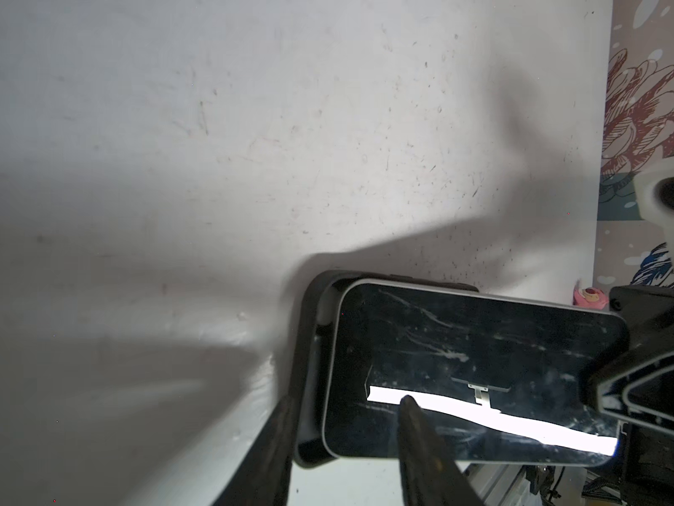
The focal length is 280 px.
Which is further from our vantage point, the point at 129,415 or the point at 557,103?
the point at 557,103

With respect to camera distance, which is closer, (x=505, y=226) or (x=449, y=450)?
(x=449, y=450)

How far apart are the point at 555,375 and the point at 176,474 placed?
6.51 inches

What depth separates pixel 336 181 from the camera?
0.119 meters

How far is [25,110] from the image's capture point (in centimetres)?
6.4

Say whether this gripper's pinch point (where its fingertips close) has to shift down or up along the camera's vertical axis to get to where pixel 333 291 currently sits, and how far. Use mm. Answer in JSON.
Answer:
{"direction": "up", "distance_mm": 34}

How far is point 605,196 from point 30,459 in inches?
31.38

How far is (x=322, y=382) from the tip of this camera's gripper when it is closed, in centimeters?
2.1

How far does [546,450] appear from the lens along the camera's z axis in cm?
13.8

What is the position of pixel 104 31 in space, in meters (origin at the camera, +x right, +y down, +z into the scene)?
(-0.057, -0.051, 0.071)

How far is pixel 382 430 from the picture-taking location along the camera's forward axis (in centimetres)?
12.0

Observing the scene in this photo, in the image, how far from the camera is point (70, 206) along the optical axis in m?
0.071

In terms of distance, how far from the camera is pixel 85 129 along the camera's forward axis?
0.071m

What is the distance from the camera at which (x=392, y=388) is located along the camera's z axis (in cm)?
12.0

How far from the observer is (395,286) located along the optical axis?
0.389ft

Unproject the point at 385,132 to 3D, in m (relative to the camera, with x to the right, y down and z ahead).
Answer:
(0.024, -0.054, 0.136)

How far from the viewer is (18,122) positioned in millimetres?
64

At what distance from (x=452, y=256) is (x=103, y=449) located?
0.182m

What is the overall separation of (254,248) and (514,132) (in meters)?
0.249

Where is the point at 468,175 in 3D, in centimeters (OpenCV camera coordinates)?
(9.0, -5.0, 19.1)

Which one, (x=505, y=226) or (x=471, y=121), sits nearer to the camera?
(x=471, y=121)

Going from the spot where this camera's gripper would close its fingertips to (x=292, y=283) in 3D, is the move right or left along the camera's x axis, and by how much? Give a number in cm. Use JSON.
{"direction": "left", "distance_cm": 1.9}

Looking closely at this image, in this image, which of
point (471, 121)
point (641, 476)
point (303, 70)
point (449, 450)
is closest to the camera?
point (303, 70)

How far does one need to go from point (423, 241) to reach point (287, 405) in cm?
11.1

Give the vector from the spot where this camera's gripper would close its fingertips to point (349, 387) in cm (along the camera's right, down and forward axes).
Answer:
(0.3, 0.2, 2.1)

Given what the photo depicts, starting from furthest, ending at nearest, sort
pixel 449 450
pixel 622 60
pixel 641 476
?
pixel 622 60
pixel 641 476
pixel 449 450

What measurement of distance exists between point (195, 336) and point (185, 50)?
79mm
